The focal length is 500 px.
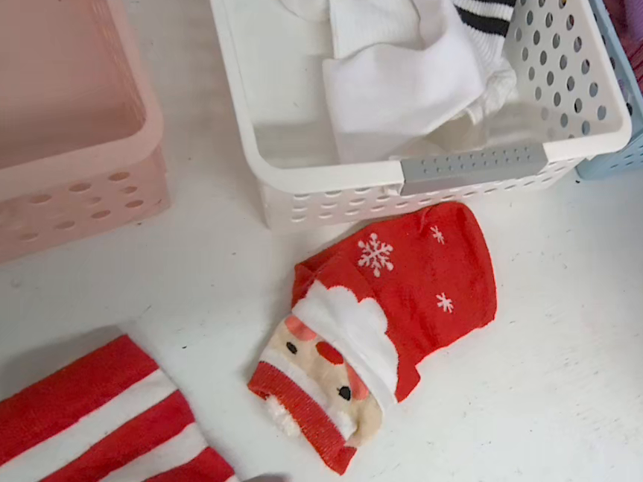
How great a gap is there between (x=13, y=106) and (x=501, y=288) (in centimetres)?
27.8

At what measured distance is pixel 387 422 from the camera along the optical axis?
0.903 feet

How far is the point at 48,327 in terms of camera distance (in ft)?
0.926

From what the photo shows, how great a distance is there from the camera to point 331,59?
324 mm

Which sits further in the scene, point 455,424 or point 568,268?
point 568,268

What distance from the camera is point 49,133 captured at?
312 millimetres

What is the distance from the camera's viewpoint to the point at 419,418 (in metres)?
0.277

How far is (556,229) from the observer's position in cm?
32.5

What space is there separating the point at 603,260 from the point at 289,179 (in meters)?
0.233

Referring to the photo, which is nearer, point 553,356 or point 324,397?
point 324,397

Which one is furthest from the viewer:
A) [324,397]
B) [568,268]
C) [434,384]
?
[568,268]

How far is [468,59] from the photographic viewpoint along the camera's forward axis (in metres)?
0.281

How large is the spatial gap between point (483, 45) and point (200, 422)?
0.285 m

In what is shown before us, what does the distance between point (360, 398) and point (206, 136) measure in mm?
167

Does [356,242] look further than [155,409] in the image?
Yes

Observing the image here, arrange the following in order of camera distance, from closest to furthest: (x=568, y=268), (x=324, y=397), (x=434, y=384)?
(x=324, y=397) → (x=434, y=384) → (x=568, y=268)

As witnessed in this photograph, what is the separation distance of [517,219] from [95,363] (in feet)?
0.812

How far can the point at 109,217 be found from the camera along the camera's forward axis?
0.284m

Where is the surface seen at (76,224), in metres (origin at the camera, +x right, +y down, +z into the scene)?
(-0.107, -0.005, 0.278)

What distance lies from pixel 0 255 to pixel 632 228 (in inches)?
14.69

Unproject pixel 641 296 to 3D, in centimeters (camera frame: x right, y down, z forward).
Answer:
(22.8, 3.5, 31.3)

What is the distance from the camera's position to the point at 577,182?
0.339 m

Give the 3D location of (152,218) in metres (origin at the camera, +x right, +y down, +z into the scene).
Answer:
(-0.083, -0.010, 0.304)
